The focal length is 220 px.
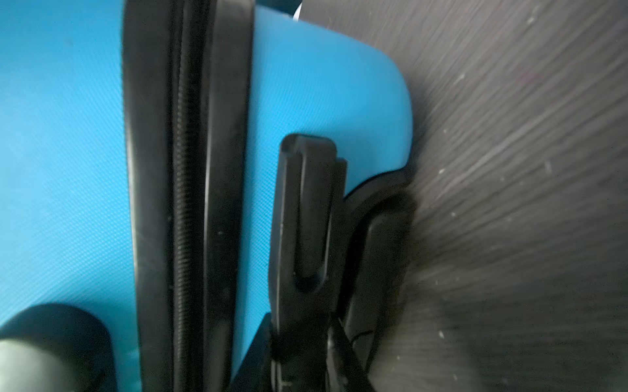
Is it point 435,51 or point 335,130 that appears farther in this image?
point 435,51

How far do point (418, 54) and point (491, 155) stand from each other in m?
0.069

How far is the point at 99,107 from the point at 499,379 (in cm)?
15.3

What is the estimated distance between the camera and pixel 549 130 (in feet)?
0.219

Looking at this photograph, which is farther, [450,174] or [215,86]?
[450,174]

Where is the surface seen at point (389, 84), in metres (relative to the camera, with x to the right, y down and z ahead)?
(0.036, -0.042, 0.088)

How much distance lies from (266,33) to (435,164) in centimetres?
9.0

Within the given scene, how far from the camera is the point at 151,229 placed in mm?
70

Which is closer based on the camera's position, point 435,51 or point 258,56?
point 258,56

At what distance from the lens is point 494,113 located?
0.081 meters

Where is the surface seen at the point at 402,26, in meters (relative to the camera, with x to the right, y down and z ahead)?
(0.062, -0.097, 0.133)

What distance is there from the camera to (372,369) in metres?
0.143

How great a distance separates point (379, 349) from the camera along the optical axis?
137 mm

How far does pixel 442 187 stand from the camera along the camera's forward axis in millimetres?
101

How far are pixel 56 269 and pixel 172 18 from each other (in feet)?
0.267

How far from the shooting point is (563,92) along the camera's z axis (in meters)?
0.065

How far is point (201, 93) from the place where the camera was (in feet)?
0.224

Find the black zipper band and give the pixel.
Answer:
(183, 203)
